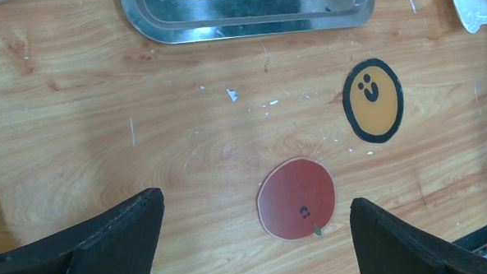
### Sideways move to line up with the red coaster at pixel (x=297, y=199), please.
My estimate is 38 mm right.

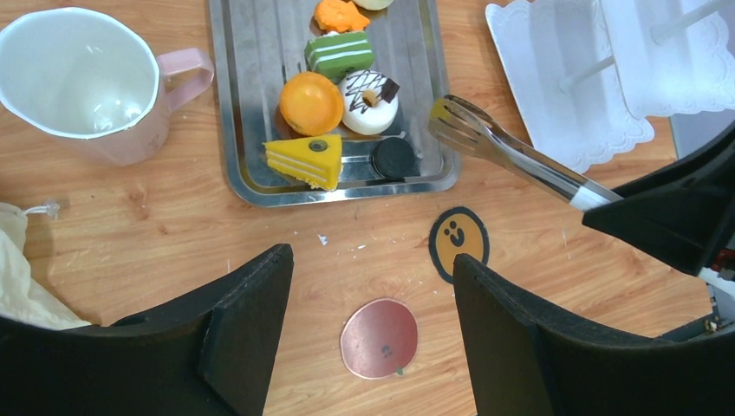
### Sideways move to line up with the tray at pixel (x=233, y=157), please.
My estimate is 135 mm left.

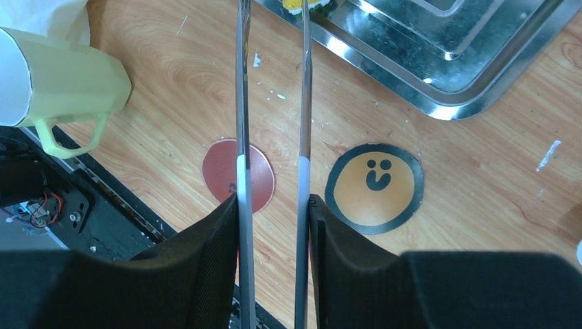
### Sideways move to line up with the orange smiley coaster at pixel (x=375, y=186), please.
My estimate is 85 mm right.

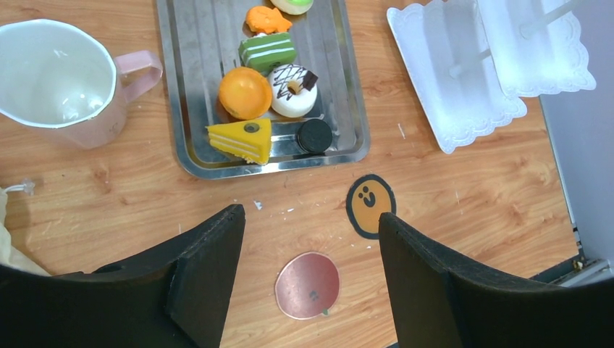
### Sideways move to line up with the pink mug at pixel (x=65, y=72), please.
My estimate is 231 mm left.

